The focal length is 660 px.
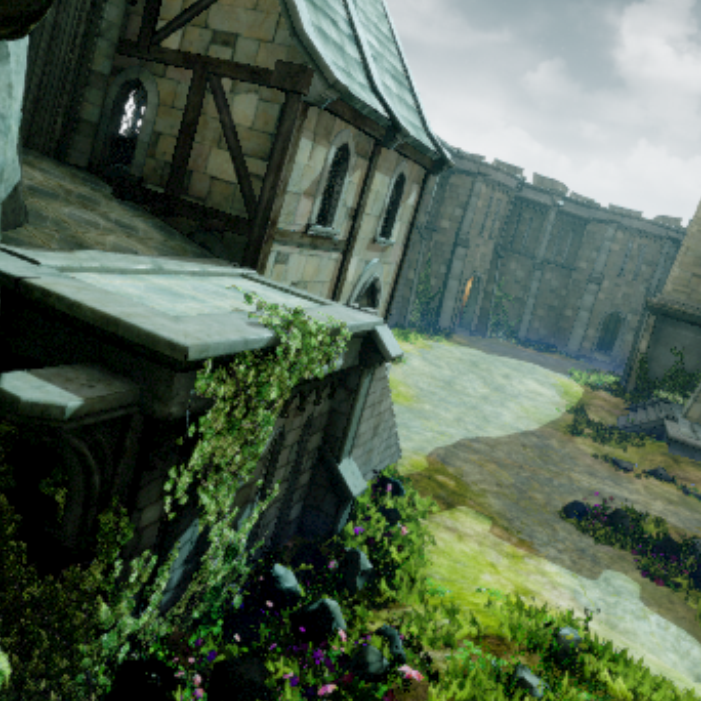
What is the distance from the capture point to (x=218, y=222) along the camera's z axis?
484 inches

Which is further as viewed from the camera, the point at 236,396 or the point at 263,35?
the point at 263,35

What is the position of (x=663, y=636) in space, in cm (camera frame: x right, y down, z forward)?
(540, 483, 1176)

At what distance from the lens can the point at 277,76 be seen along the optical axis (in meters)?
11.3

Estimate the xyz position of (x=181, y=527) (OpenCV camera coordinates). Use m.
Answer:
(-1.97, 2.02, 8.12)

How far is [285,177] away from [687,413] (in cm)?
2017

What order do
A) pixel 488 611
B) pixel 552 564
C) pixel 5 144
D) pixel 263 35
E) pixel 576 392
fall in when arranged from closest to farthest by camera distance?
pixel 5 144
pixel 488 611
pixel 263 35
pixel 552 564
pixel 576 392

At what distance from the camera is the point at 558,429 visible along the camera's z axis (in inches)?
917

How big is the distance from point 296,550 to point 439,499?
4493 millimetres

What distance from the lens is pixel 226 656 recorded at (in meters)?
7.82

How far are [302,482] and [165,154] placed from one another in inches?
275

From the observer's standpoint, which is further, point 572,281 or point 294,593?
point 572,281

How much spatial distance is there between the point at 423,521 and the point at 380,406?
235cm

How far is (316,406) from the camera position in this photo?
10.7 metres

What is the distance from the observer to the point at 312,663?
801 centimetres

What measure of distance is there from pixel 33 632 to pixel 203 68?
9825 millimetres

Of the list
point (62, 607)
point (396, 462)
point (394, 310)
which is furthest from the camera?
point (394, 310)

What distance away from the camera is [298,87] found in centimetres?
1118

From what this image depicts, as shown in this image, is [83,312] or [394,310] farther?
[394,310]

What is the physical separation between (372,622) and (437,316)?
30994 mm

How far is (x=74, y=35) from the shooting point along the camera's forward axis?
12424 mm

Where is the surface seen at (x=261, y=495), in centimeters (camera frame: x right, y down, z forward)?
(-129, 205, 1005)

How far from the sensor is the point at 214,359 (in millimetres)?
6865
